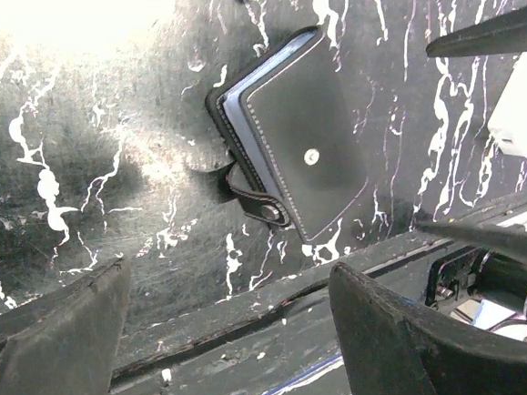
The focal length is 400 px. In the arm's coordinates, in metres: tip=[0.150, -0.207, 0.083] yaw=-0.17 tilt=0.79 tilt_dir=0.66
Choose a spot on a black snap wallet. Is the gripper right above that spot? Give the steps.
Black snap wallet: at (279, 113)
Where the gripper would land: (151, 218)
Offset right in the picture: about 0.061 m
Offset up in the picture: about 0.053 m
Picture right, in the arm's axes = (cos(yaw), sin(yaw)) = (cos(-0.17), sin(-0.17)) = (0.986, -0.169)
Picture up, in the arm's axes = (-sin(yaw), cos(yaw)) = (0.169, 0.986)
Move = offset right * picture right + offset up * picture up = 0.061 * (0.986, -0.169) + 0.053 * (0.169, 0.986) = (0.069, 0.042) m
New position = tip + move = (0.150, -0.207) + (0.069, 0.042) = (0.219, -0.165) m
Length of the move = sqrt(0.069^2 + 0.042^2) = 0.081 m
Lined up (within 0.02 m)? 0.081 >= 0.02, so no
